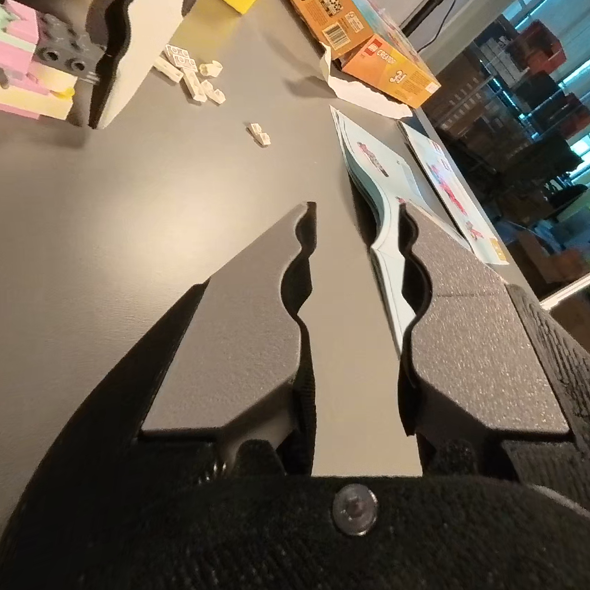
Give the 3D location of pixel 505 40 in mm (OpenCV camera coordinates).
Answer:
(1927, -2348, 2990)

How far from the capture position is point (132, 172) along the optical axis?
0.592 ft

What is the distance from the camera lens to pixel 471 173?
3.98m

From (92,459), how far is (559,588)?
6.6 centimetres

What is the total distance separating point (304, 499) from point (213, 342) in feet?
0.12

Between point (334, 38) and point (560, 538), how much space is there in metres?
0.51

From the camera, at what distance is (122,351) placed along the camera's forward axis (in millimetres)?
143

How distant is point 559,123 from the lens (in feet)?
13.10

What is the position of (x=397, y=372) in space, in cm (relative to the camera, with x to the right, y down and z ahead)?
(6.2, 4.3, 22.8)

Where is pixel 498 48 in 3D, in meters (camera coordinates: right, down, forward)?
(1.854, -2.269, 2.999)

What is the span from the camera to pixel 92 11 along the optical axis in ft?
0.63

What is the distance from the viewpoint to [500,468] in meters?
0.06

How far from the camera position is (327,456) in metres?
0.17

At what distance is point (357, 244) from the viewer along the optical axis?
0.27 metres

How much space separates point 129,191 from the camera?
0.17 meters
